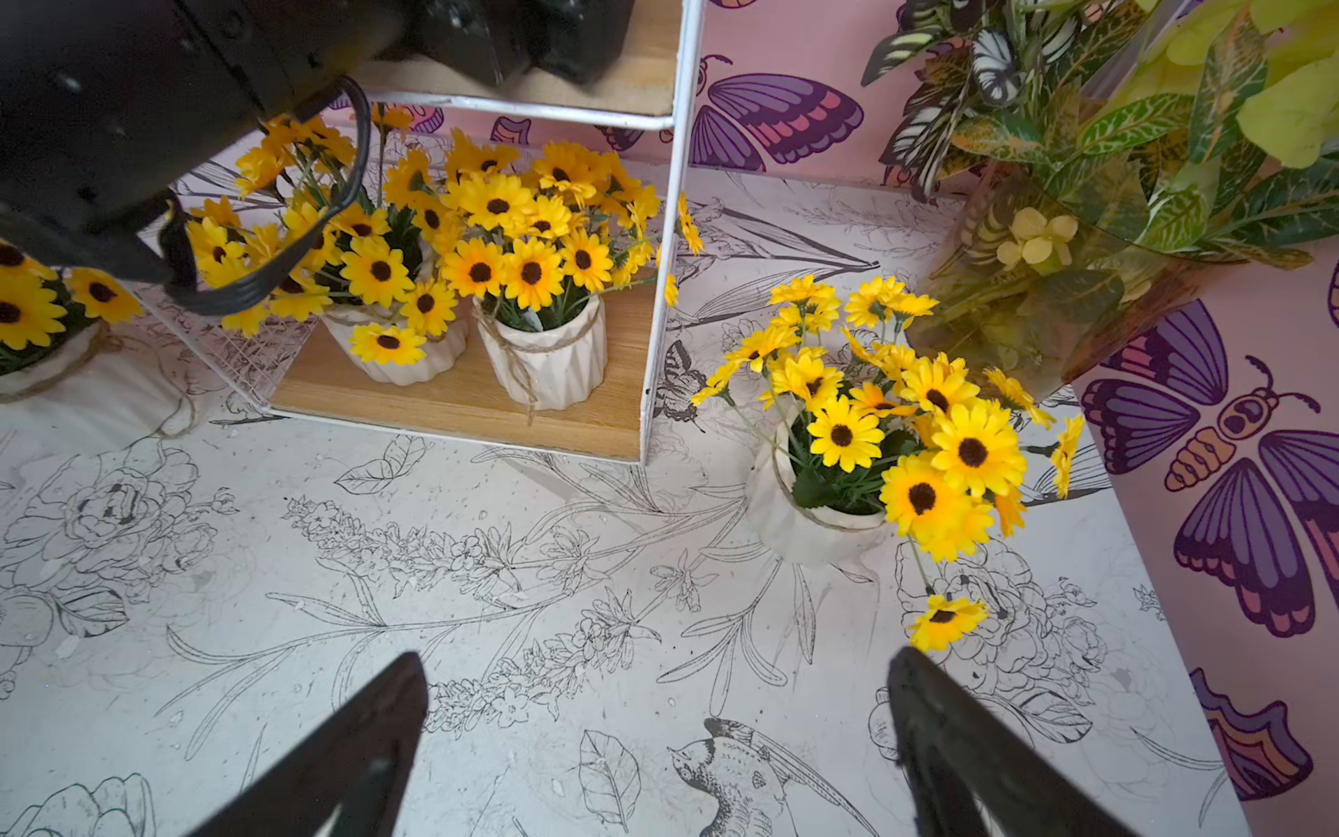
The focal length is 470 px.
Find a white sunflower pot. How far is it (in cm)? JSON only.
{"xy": [565, 370], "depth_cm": 32.9}
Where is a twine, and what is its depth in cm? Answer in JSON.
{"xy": [509, 347], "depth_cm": 30.3}
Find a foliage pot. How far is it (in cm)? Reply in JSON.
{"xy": [1039, 318], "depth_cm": 33.7}
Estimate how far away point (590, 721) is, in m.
0.281
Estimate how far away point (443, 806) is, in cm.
25.8
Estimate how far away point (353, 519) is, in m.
0.334
